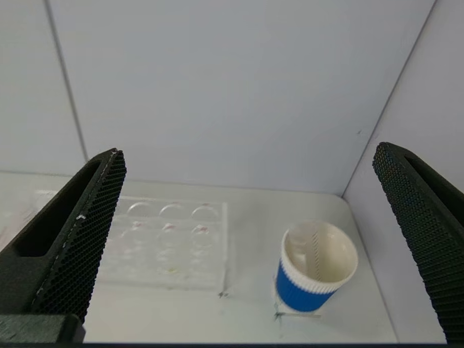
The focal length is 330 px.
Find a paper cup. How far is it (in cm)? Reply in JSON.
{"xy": [317, 267], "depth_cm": 34.4}
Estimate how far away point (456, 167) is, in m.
0.30
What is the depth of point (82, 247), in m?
0.09
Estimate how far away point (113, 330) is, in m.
0.35
